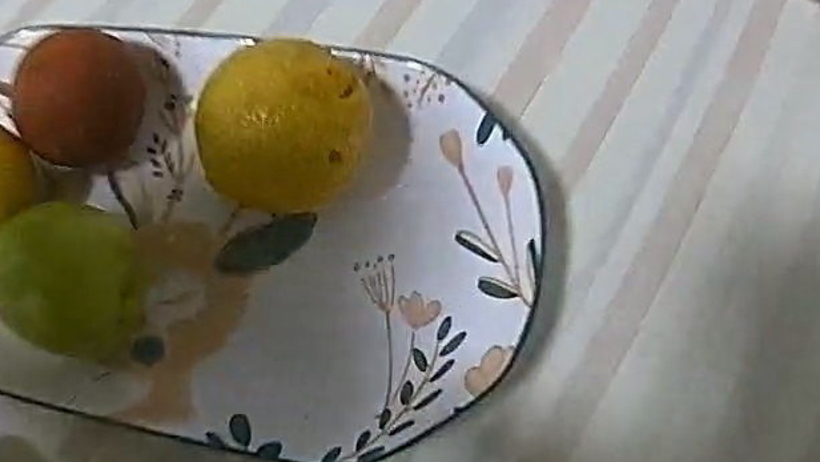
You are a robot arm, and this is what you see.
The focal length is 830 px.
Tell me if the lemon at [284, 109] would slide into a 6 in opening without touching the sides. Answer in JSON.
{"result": true}
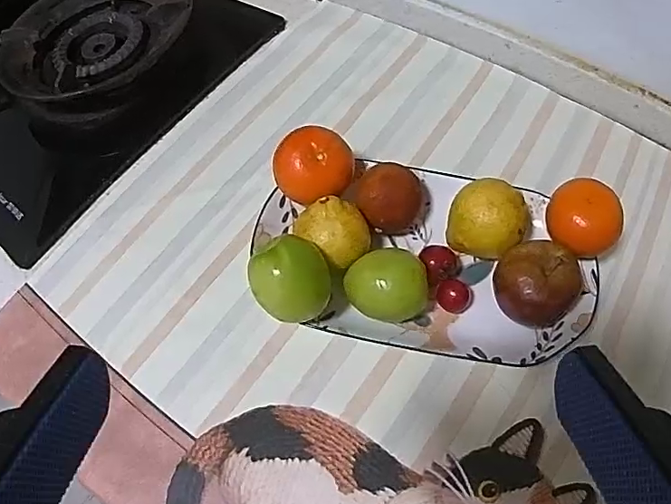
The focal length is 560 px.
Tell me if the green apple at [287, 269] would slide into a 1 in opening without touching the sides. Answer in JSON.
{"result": false}
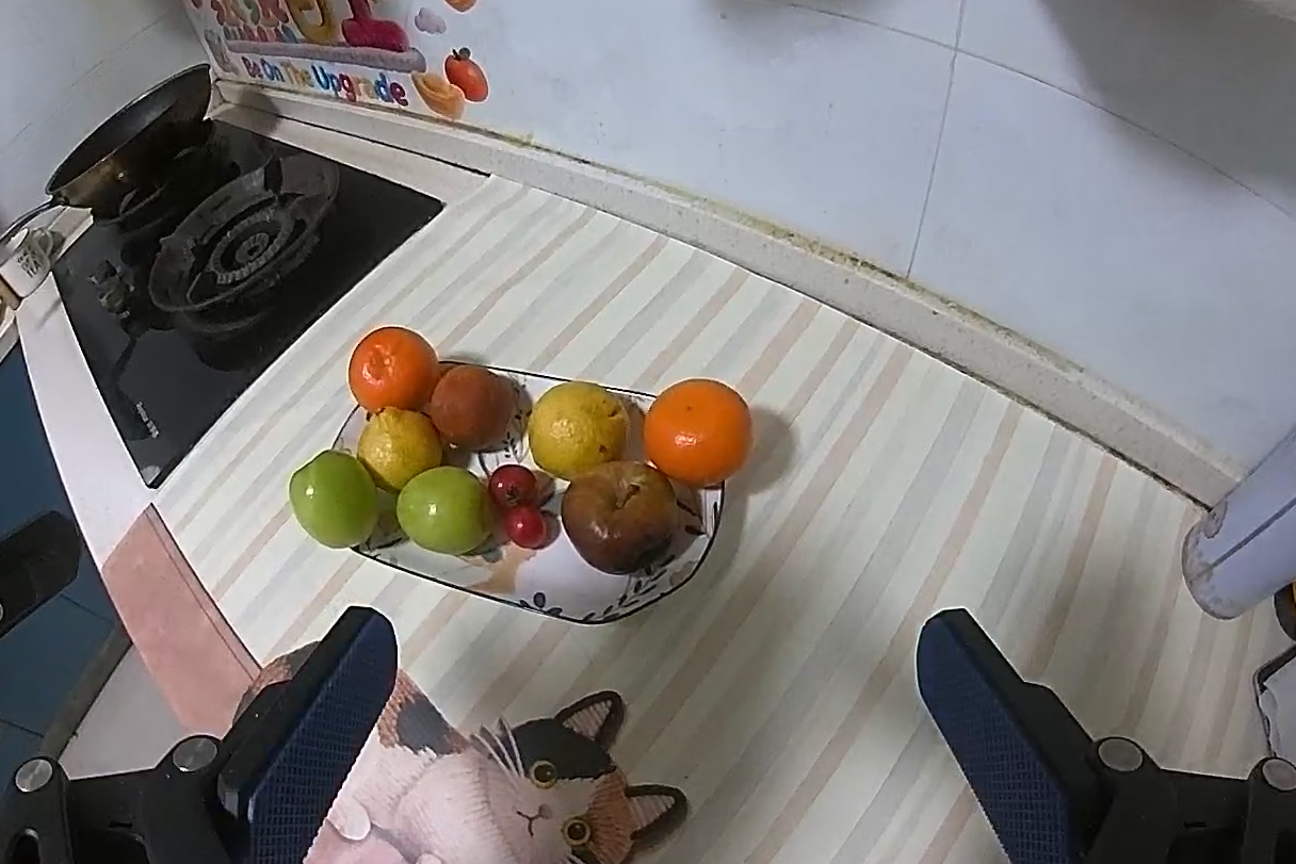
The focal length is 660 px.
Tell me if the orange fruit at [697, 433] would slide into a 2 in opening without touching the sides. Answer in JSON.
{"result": false}
